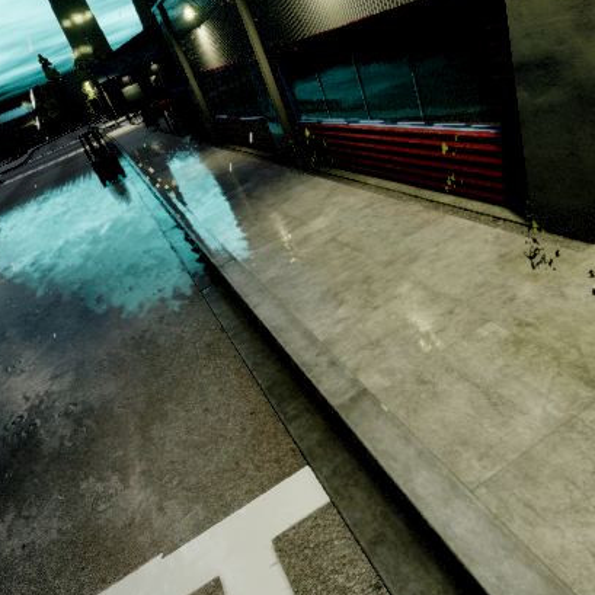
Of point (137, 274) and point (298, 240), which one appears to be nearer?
point (298, 240)

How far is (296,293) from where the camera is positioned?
5.78 meters

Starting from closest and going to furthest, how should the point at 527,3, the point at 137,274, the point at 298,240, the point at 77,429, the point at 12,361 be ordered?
1. the point at 527,3
2. the point at 77,429
3. the point at 298,240
4. the point at 12,361
5. the point at 137,274

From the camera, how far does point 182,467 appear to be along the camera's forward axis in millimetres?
4346

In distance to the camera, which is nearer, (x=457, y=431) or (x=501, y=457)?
(x=501, y=457)

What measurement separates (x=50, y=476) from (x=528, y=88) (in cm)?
625

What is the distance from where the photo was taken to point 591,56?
3.83 meters

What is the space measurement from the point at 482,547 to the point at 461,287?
104 inches

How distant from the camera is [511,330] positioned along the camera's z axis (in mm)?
3954

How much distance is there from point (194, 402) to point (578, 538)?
145 inches

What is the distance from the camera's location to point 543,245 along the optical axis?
15.8 ft

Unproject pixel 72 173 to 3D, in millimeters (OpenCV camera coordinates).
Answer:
(-14598, -8024, 29713)

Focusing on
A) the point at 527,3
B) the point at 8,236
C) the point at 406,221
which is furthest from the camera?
the point at 8,236

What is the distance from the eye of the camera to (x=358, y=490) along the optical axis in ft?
11.3

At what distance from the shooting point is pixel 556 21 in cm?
393

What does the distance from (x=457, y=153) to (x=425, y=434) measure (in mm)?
4262

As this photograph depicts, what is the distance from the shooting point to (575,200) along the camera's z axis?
4.70m

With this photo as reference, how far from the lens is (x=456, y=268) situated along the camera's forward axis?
5013 mm

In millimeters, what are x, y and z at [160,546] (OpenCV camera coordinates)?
(-1082, 1957, 3715)

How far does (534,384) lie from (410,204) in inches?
154

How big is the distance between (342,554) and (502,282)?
2.86m

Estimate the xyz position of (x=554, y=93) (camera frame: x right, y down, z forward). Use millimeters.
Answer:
(2384, -1893, 4294)
